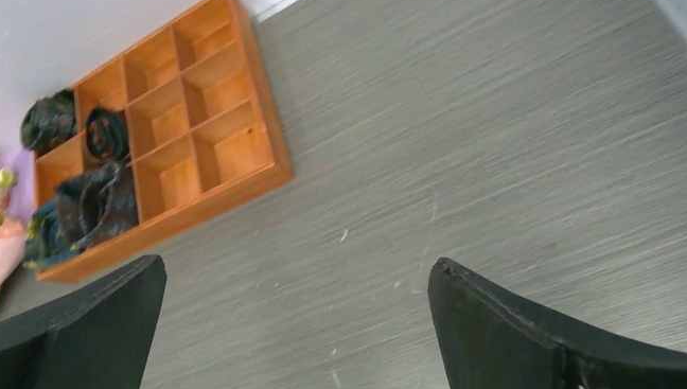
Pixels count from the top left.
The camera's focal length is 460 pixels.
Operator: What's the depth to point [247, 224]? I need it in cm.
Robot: Approx. 50.4 cm.
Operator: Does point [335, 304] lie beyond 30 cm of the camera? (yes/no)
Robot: Yes.
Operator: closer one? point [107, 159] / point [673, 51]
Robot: Point [673, 51].
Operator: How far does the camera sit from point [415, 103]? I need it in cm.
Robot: Approx. 47.8 cm.
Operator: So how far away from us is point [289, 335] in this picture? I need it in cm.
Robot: Approx. 44.9 cm.
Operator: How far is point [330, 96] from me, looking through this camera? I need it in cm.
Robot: Approx. 51.6 cm.
